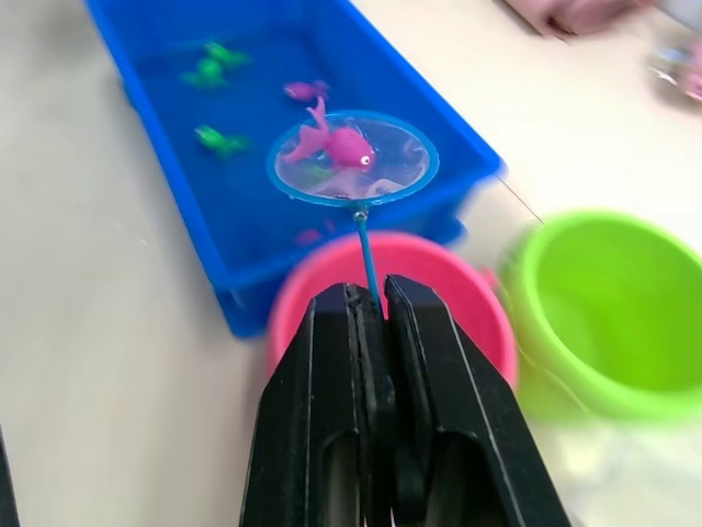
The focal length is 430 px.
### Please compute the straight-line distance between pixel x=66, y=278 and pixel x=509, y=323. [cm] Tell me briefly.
As the crow flies, pixel x=66, y=278 to pixel x=509, y=323 is 28.9 cm.

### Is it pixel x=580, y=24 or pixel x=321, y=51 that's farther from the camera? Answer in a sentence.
Between pixel x=580, y=24 and pixel x=321, y=51, the one lying at greater depth is pixel x=580, y=24.

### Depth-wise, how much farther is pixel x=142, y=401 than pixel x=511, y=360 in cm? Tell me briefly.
Relative to pixel x=511, y=360, pixel x=142, y=401 is further back by 6.0 cm.

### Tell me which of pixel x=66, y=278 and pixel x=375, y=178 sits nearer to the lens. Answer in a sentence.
Out of pixel x=66, y=278 and pixel x=375, y=178, closest to the camera is pixel x=375, y=178.

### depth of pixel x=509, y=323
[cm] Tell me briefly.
The image puts pixel x=509, y=323 at a depth of 22.3 cm.

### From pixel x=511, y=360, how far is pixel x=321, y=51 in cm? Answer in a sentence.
Pixel x=321, y=51 lies at a distance from pixel x=511, y=360 of about 36.1 cm.

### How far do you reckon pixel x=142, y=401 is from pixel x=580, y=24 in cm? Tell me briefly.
The distance from pixel x=142, y=401 to pixel x=580, y=24 is 60.8 cm.

